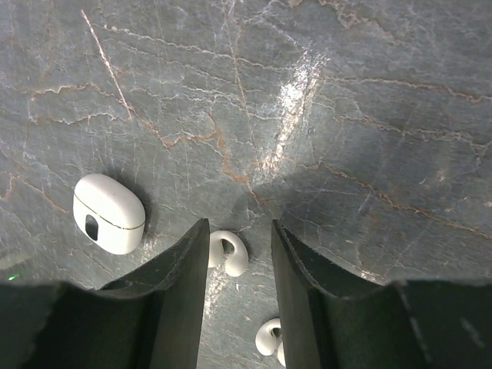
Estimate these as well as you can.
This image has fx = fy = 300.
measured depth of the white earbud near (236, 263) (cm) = 16
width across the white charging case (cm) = 5
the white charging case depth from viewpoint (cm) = 18
